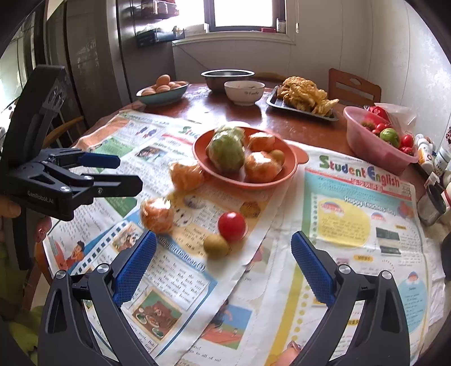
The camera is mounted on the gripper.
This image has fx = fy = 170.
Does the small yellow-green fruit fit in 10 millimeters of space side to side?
No
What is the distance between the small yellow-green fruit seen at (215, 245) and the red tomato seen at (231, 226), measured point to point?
24 millimeters
